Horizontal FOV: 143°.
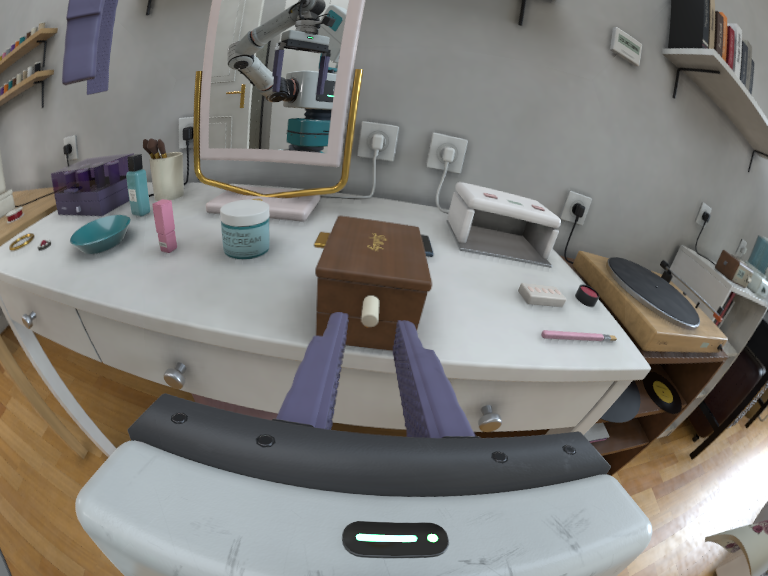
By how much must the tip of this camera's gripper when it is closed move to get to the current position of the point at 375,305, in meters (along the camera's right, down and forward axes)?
(0.003, -0.018, 0.017)

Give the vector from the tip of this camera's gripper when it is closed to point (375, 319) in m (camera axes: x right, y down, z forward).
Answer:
(0.003, -0.009, 0.008)

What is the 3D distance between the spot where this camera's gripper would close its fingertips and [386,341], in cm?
7.4

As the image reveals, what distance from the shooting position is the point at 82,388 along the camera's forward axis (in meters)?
0.79

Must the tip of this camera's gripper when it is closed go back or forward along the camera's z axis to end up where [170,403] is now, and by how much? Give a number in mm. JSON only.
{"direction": "back", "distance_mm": 141}

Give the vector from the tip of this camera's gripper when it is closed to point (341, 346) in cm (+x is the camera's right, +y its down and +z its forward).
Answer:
(-1.2, -0.1, -5.4)

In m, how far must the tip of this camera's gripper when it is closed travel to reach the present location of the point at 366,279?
0.05

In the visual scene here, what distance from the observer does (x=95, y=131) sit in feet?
1.83

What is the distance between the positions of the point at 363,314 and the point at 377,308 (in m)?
0.01

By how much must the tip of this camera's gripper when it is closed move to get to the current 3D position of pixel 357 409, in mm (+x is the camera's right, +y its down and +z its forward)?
(-22, 112, 135)

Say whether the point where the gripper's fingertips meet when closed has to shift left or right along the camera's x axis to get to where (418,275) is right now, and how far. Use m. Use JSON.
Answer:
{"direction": "right", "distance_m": 0.037}

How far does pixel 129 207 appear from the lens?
49.0 centimetres

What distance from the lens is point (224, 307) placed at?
0.29 metres

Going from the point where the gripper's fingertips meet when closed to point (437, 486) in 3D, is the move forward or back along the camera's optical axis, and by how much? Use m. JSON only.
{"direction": "back", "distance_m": 0.149}

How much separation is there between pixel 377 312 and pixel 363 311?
0.033ft

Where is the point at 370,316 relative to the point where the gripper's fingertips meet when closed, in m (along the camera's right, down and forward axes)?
(0.000, -0.011, 0.007)

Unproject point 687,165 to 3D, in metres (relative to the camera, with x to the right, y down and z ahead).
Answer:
(0.984, -0.397, 0.589)

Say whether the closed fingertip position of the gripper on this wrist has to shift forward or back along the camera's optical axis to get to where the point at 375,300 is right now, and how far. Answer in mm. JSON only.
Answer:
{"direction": "forward", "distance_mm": 22}

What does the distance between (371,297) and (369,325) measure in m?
0.02

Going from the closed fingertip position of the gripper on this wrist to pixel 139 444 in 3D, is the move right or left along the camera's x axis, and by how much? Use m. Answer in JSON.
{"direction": "left", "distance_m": 0.046}
